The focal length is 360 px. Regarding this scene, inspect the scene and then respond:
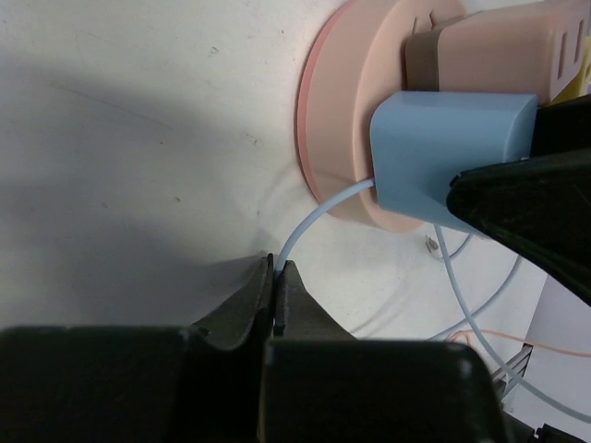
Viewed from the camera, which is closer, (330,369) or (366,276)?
(330,369)

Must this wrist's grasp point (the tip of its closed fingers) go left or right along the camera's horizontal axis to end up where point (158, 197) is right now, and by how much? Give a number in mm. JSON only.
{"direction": "left", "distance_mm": 37}

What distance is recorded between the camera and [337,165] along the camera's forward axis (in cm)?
13.2

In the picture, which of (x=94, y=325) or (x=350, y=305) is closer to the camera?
(x=94, y=325)

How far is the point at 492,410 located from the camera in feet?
0.097

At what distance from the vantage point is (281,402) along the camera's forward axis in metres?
0.030

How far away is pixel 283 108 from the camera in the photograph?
0.450ft

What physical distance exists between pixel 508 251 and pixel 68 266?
0.434 m

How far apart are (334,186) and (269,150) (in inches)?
1.14

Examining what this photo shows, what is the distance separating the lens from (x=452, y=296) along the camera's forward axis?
1.053ft

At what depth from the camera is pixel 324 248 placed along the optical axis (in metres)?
0.178

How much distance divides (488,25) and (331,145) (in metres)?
0.059

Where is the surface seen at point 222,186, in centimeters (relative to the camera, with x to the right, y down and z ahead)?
(-2.6, -1.3, 12.8)

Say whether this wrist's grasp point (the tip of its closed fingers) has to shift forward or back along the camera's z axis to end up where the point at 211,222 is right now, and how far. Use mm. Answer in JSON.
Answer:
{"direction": "back", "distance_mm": 20}

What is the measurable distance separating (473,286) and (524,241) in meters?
0.289

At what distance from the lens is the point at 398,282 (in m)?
0.242

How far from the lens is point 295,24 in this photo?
13.0 cm

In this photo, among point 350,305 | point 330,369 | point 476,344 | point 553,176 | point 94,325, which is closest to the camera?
point 330,369

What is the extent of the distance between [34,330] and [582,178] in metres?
0.102

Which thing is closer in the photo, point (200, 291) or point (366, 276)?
point (200, 291)

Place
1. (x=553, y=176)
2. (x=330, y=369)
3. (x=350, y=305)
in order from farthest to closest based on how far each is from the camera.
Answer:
(x=350, y=305) > (x=553, y=176) > (x=330, y=369)

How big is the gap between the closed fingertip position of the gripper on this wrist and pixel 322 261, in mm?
36

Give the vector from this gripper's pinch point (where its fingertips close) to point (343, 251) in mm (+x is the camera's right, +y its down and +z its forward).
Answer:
(31, -3, 39)

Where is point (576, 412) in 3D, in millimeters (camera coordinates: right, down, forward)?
(514, 343, 653)

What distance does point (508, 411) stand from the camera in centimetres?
71.5

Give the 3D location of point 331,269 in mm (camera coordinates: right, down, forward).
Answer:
(19, 23, 187)
